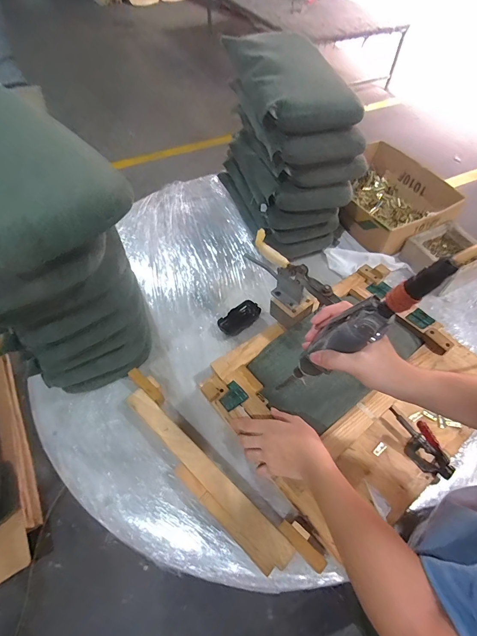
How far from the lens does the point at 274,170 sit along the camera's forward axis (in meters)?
0.75

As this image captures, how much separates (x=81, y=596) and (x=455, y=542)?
1367 mm

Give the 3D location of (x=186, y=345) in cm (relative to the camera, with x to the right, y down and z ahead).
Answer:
(-11.9, 6.3, 76.6)

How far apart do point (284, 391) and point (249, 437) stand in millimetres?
118

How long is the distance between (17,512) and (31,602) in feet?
0.94

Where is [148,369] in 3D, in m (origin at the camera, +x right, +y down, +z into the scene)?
(-0.194, 0.112, 0.727)

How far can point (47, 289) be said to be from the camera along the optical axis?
41.8 cm

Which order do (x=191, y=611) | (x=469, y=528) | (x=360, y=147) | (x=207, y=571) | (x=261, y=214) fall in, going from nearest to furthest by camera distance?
(x=469, y=528) < (x=207, y=571) < (x=360, y=147) < (x=261, y=214) < (x=191, y=611)

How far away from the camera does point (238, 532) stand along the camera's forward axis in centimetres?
52.8

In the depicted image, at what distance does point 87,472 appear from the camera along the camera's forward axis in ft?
2.03

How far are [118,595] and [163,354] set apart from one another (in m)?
1.04

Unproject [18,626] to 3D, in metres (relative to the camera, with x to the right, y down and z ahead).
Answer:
(-0.711, 1.001, 1.076)

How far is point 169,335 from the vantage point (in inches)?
30.52

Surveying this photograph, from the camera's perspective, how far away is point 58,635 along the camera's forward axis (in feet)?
3.55

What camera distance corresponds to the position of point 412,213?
987mm

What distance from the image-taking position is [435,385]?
39.1cm

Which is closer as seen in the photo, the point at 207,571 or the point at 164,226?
the point at 207,571

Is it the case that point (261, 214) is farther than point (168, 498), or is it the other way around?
point (261, 214)

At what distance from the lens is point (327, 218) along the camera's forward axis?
2.656 feet

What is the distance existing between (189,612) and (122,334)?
1161mm

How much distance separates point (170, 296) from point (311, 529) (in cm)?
58.9

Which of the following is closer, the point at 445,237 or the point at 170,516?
the point at 170,516

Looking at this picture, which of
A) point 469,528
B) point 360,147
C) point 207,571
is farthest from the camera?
point 360,147
